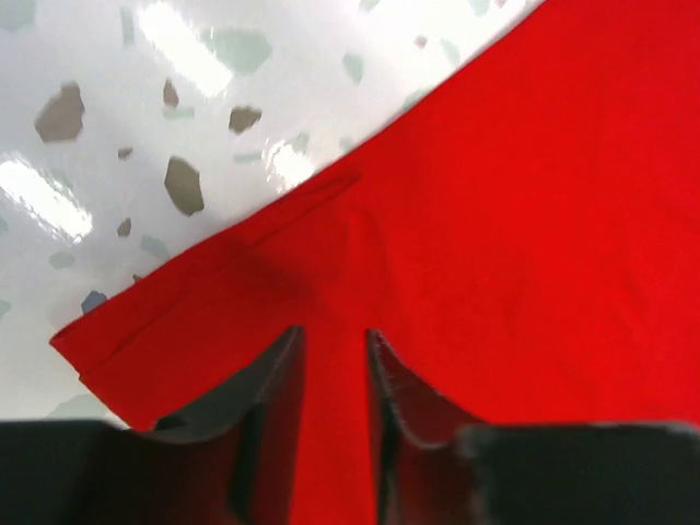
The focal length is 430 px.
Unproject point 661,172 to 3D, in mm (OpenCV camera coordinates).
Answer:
(170, -52, 235)

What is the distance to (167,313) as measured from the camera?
0.164m

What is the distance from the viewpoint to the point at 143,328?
16.2 cm

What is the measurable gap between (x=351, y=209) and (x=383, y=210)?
0.048 feet

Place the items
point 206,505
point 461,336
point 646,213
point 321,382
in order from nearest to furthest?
point 206,505, point 321,382, point 461,336, point 646,213

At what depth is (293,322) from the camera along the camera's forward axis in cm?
18.3

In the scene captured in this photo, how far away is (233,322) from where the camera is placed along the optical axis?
175 mm

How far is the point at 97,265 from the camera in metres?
0.153

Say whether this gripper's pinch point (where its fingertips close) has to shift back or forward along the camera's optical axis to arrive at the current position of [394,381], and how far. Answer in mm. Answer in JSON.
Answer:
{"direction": "back", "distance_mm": 53}

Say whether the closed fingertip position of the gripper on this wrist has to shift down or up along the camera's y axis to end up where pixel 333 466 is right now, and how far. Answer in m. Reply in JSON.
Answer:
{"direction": "down", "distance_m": 0.075}

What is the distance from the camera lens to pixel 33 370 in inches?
6.06

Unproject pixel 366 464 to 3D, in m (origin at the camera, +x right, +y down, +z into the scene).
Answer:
(0.005, 0.101, 0.216)

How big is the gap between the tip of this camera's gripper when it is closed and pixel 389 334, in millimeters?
59

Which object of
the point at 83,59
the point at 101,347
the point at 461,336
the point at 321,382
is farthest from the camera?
the point at 461,336

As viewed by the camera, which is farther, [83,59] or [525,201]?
[525,201]

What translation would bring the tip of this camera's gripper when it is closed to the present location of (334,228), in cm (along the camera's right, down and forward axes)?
(-0.1, -4.0, 3.1)

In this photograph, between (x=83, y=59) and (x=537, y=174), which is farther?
(x=537, y=174)

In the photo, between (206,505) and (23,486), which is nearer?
(23,486)

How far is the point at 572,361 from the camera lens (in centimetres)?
25.0

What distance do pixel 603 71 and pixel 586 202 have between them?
0.209 ft

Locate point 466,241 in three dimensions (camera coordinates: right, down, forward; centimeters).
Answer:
(5.2, -1.2, 20.3)

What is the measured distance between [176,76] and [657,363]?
0.322 metres

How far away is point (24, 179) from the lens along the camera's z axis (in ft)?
0.455

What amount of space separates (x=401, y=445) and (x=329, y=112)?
0.146 meters

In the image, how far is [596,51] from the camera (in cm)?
20.0

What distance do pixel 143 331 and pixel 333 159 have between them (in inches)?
3.94

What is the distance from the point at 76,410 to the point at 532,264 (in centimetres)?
21.5
